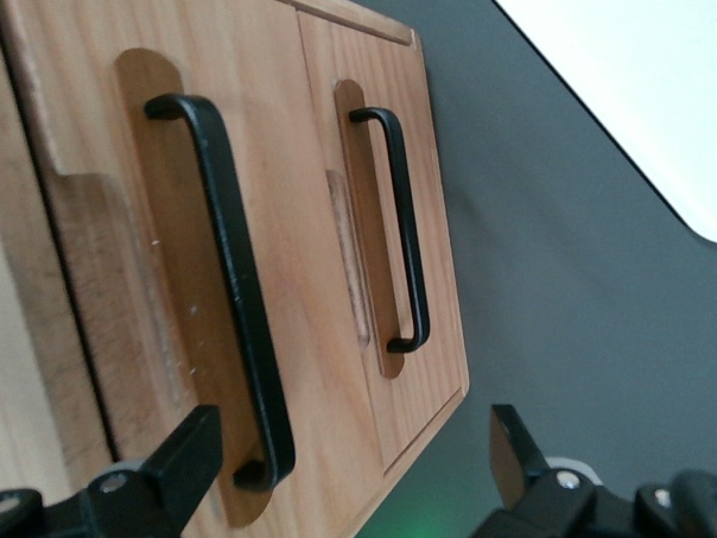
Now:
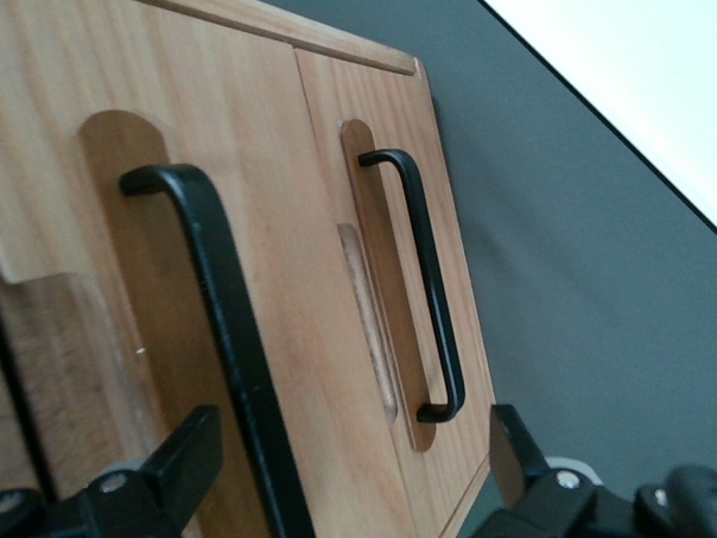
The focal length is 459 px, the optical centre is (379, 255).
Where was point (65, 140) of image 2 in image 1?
[104, 69]
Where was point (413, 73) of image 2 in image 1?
[409, 43]
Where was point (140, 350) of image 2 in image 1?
[155, 242]
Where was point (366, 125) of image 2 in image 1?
[358, 85]
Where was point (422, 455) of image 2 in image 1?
[389, 382]
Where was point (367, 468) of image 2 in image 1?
[337, 379]
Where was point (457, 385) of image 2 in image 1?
[423, 321]
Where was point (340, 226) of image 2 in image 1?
[328, 171]
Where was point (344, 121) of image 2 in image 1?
[339, 80]
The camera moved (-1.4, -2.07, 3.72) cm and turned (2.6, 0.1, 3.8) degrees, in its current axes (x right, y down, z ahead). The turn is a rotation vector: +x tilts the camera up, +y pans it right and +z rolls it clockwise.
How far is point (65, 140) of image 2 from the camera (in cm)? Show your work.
Match in image 1: (104, 69)
Lens distortion: small
Corrected for the turn = (104, 69) rotated by (-2.6, -0.1, -3.8) degrees = (97, 111)
Disparity in x = 97 − 65 = 32 px
Pixels from centre = 97 − 379 = -282 px
Depth = (focal length × move right − pixels from centre × move ahead) ÷ disparity = (459 × (-1.4) − (-282) × 3.72) ÷ 32 = (-642.6 − (-1049.04)) ÷ 32 = 406.44 ÷ 32 = 12.7 cm
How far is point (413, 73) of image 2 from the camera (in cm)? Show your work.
Match in image 1: (409, 43)
Lens distortion: small
Corrected for the turn = (409, 43) rotated by (-2.6, -0.1, -3.8) degrees = (394, 66)
Disparity in x = 394 − 413 = -19 px
Pixels from centre = 394 − 379 = 15 px
Depth = (focal length × move right − pixels from centre × move ahead) ÷ disparity = (459 × (-1.4) − 15 × 3.72) ÷ (-19) = (-642.6 − 55.8) ÷ (-19) = -698.4 ÷ (-19) = 36.8 cm
